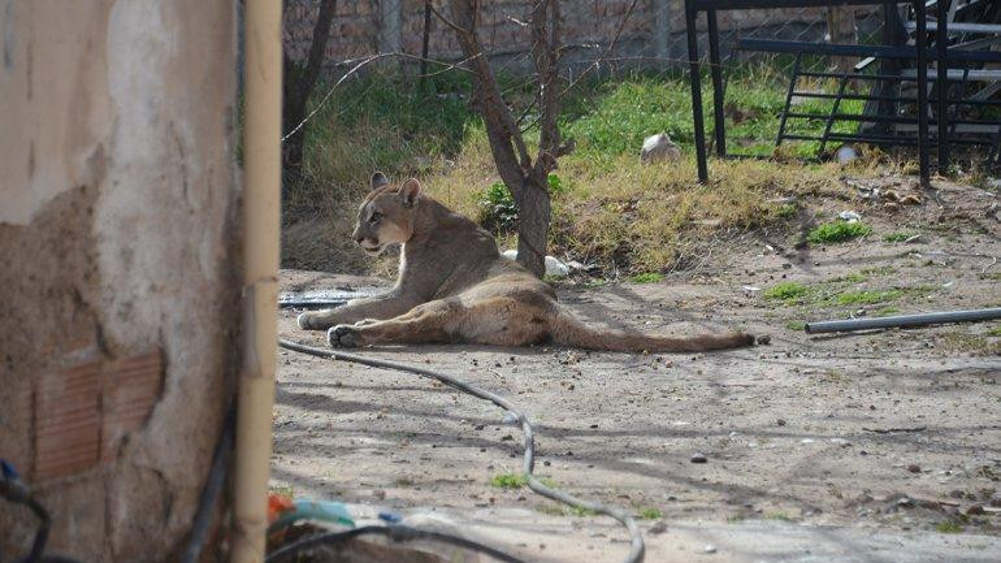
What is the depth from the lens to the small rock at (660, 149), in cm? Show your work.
Edges: (640, 151), (680, 151)
Actual size parallel to the image plane ≈ 35.6 cm
Apparent size = 680 - 640 = 40 px
Focal length ≈ 2710 px
Distance = focal length × actual size / apparent size = 2710 × 35.6 / 40 = 2411.9 cm
